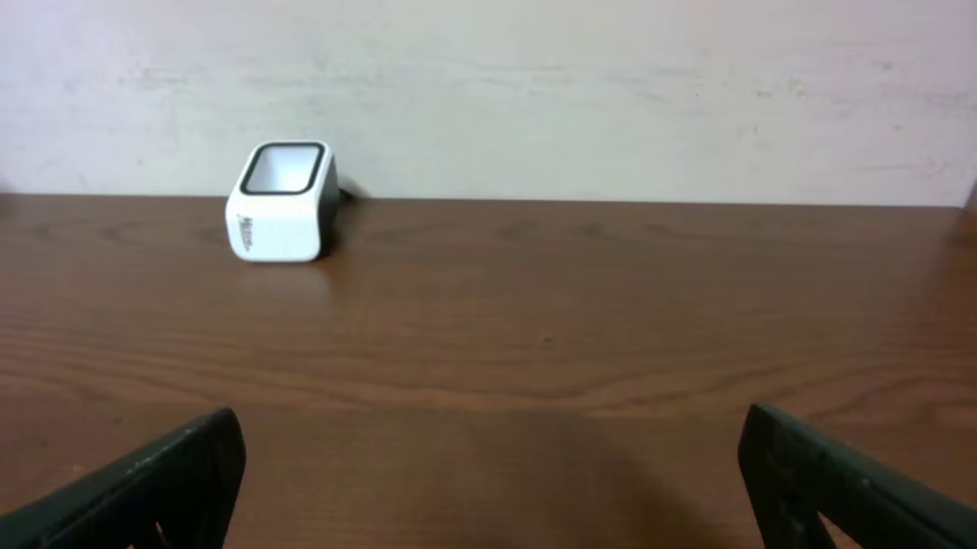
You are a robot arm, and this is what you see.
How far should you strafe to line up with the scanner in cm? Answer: left by 18.9
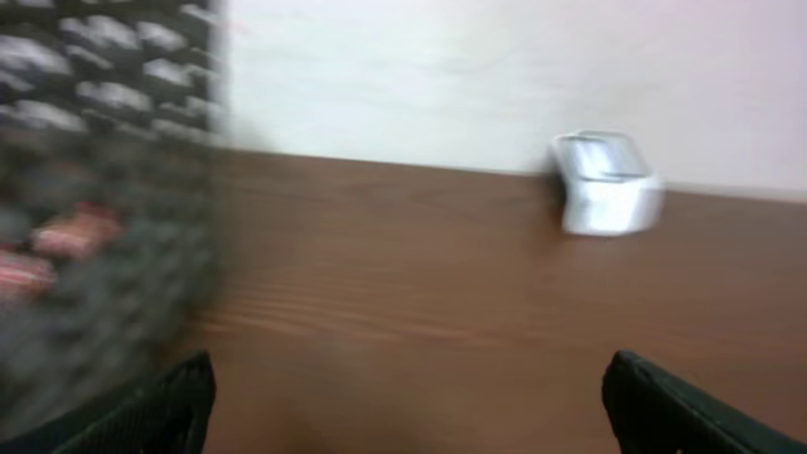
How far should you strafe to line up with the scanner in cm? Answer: right by 23.0
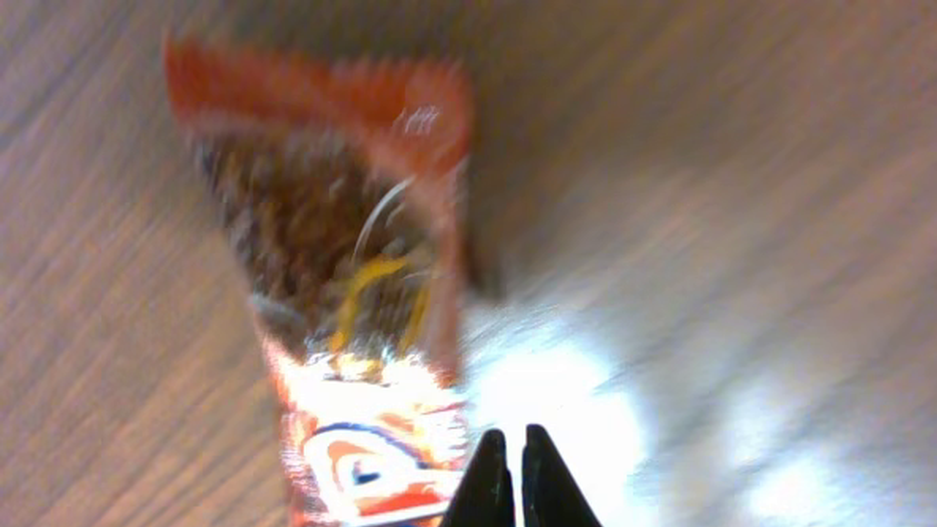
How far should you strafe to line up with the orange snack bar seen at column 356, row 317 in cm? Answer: left by 2.8
